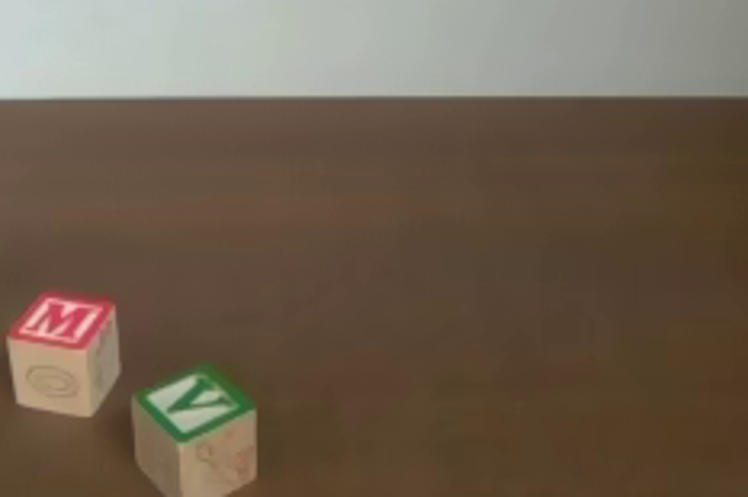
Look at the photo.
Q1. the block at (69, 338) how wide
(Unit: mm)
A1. 38mm.

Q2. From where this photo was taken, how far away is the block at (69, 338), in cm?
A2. 36.8cm.

